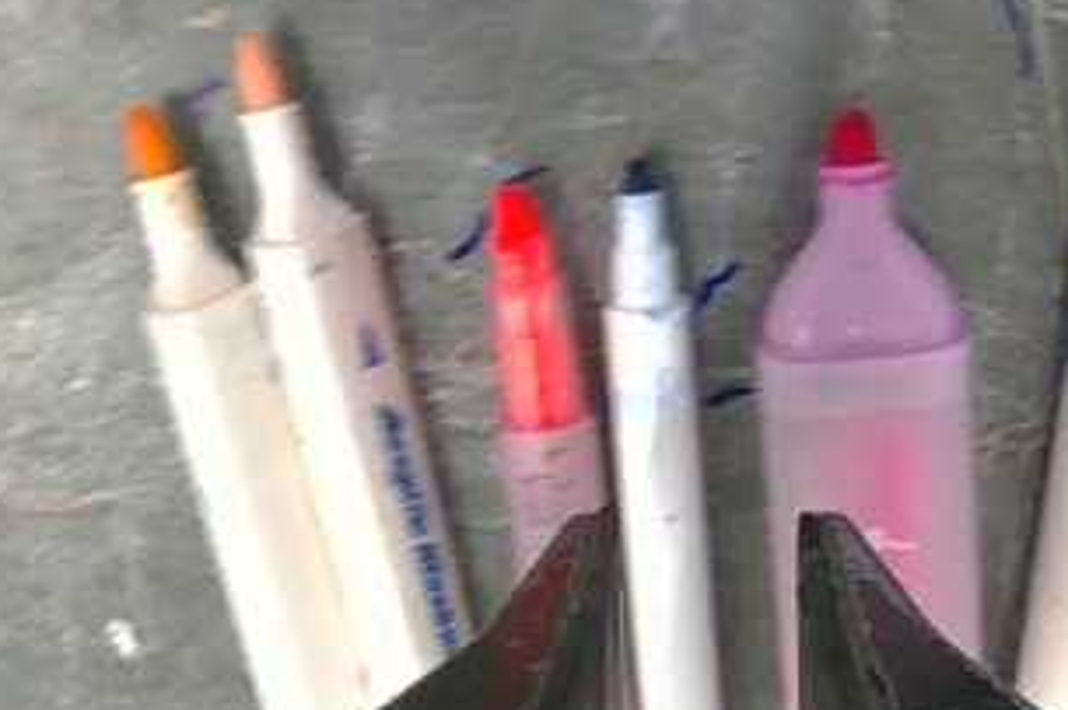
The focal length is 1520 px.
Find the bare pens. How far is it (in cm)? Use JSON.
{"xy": [863, 403], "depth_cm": 16.0}
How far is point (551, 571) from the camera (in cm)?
12.4
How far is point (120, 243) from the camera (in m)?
0.16
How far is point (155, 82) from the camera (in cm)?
15.9
